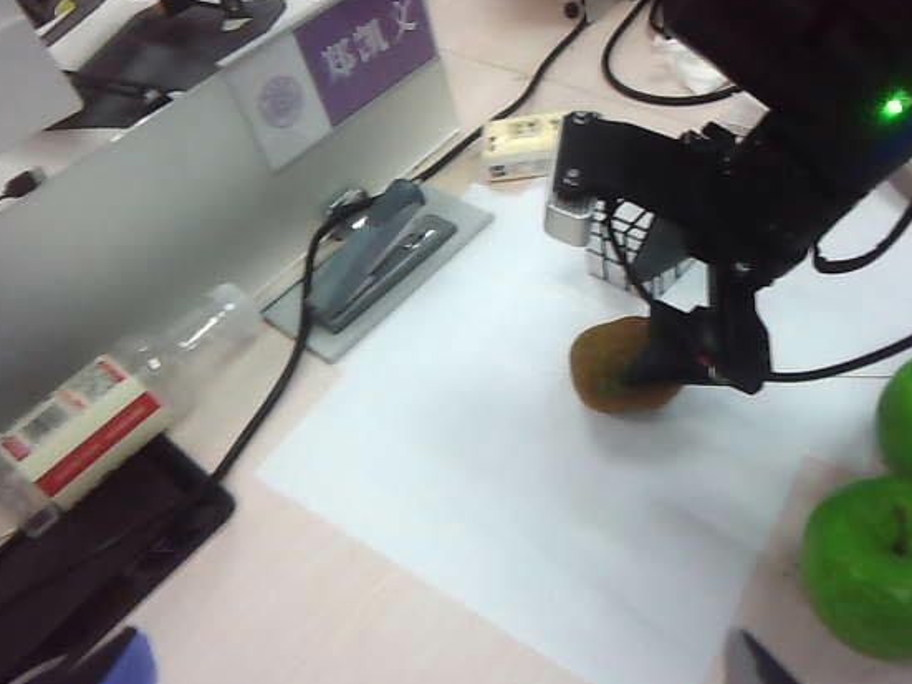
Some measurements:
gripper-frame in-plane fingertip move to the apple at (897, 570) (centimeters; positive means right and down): [18, 16]
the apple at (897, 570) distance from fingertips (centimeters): 30
